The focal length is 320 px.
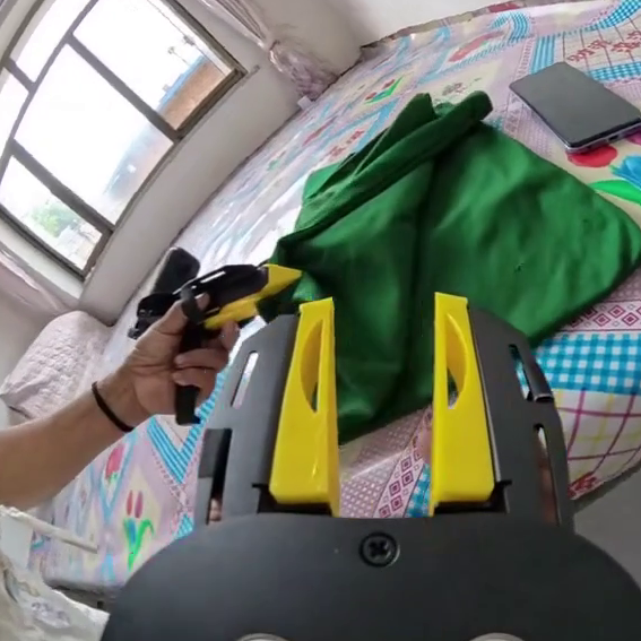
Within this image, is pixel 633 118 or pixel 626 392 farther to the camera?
pixel 633 118

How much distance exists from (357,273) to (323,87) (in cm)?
187.5

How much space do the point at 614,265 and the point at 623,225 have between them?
1.34 inches

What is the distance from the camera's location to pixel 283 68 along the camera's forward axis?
5.015 ft

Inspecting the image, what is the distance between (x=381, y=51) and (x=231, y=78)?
1.026m

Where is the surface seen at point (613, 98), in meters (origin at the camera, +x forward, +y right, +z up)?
(0.185, 0.290, 0.235)

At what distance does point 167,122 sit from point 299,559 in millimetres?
2551

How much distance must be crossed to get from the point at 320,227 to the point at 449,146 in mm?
178

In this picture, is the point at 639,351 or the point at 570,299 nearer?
the point at 639,351

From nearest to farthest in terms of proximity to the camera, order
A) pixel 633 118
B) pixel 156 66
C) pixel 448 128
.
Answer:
pixel 633 118
pixel 448 128
pixel 156 66

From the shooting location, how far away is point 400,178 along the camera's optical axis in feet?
1.029

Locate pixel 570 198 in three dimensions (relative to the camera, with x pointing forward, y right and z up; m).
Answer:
(0.190, 0.194, 0.099)

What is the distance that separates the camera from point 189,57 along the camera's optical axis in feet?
5.368

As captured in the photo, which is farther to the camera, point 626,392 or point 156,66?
point 156,66

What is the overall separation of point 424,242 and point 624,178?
0.636ft

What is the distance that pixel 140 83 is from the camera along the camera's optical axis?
5.500 feet

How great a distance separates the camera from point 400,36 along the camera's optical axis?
1.055 m

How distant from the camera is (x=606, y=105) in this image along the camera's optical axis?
0.190 metres

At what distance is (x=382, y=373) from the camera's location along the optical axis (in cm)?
24.6

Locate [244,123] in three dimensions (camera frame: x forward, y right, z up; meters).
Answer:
(1.798, -0.526, 1.219)

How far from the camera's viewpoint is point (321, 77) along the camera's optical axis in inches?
62.42

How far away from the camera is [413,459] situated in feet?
0.730

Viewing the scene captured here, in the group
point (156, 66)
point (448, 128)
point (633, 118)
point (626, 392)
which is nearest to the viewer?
point (626, 392)
